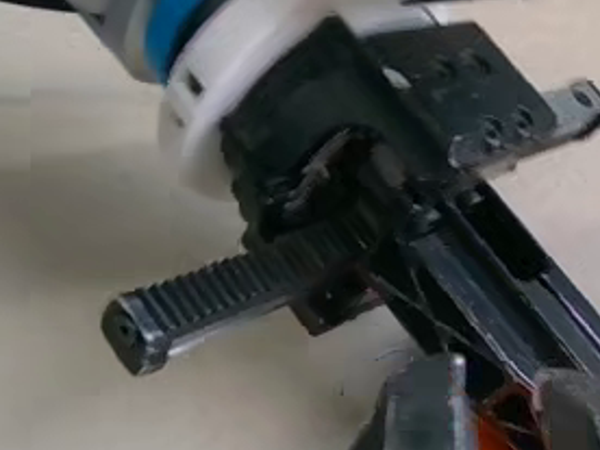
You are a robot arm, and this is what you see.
depth of the spot at pixel x=218, y=44 (centimeters): 16.9
the spot at pixel x=31, y=364 depth estimate (centimeters): 19.8
the spot at pixel x=72, y=442 observed depth (centimeters): 18.0
camera depth of the spot at pixel x=542, y=333 (centimeters): 16.1
sensor-to-spot at pixel x=433, y=122 distance (centimeters): 15.2
the spot at pixel x=218, y=64 depth from viewpoint (centimeters): 16.9
lens-to-spot at pixel x=179, y=11 distance (centimeters): 18.4
